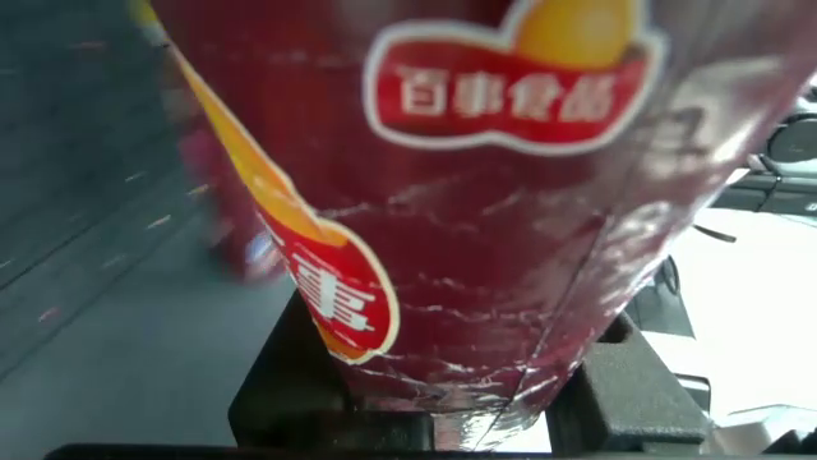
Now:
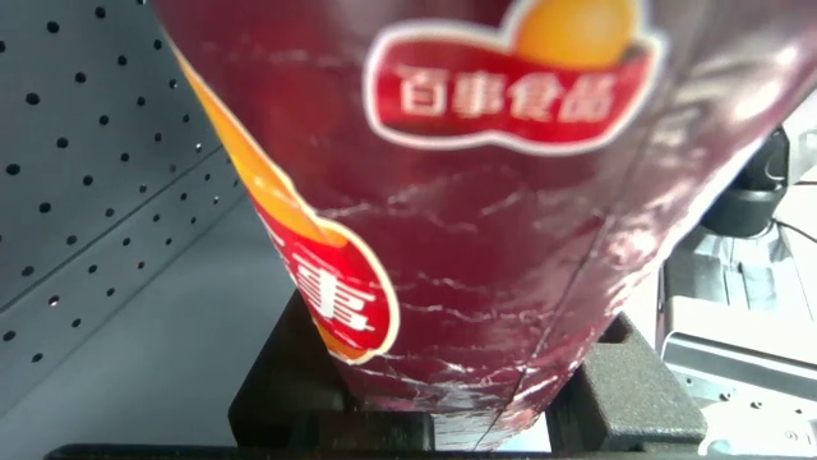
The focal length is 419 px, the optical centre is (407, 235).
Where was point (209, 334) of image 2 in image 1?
[109, 406]
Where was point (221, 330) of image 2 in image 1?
[122, 400]
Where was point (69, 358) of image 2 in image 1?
out of view
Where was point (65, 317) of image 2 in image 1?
out of view
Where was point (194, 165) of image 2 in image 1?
[92, 232]
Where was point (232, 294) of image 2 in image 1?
[136, 361]
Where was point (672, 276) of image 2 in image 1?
hidden
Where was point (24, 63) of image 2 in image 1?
out of view
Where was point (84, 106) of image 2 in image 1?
out of view
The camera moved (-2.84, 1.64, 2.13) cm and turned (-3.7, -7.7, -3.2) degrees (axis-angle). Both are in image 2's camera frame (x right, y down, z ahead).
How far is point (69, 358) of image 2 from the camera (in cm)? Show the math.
Match in image 1: out of view, so can't triangulate
Depth by eye ≈ 24.0 cm
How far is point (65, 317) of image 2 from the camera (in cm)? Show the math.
Match in image 1: out of view, so can't triangulate
Depth by eye ≈ 23.3 cm
